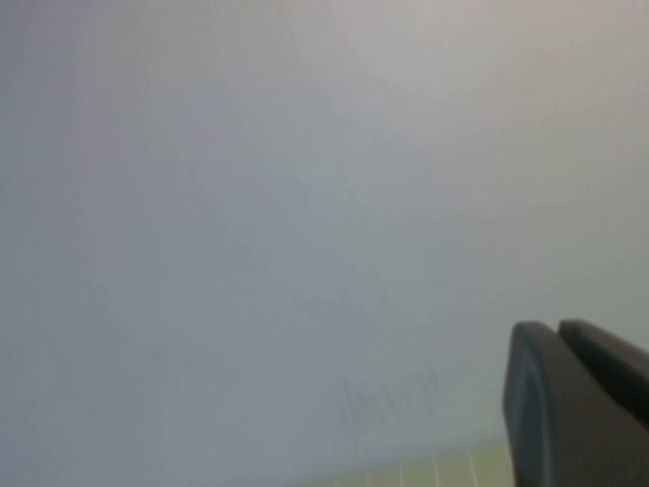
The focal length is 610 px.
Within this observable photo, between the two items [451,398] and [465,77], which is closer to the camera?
[465,77]

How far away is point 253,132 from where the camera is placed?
69.7 centimetres

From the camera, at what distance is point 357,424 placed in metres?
0.826

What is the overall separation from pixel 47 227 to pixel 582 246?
0.637 m

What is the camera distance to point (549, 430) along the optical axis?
0.241 ft

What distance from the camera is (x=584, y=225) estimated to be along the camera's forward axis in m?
0.712

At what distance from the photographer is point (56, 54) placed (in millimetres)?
684

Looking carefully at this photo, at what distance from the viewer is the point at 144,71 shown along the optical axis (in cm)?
68.4

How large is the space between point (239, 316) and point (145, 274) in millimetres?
127

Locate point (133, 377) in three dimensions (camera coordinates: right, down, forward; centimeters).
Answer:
(-25.0, 16.1, 81.8)

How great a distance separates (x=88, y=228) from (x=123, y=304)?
0.343 ft

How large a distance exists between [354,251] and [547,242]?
0.736 ft

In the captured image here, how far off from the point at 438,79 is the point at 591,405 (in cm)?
62.9

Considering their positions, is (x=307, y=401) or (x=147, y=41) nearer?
(x=147, y=41)

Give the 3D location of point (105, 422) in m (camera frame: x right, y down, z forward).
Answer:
(-0.296, 0.227, 0.847)

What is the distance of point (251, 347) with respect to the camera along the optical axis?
79.1 centimetres

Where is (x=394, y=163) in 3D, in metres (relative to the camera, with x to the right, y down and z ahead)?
(0.082, -0.106, 0.699)

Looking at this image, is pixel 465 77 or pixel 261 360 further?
pixel 261 360

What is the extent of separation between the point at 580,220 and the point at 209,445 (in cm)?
56.1

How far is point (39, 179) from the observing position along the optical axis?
732mm

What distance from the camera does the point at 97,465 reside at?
0.872 m
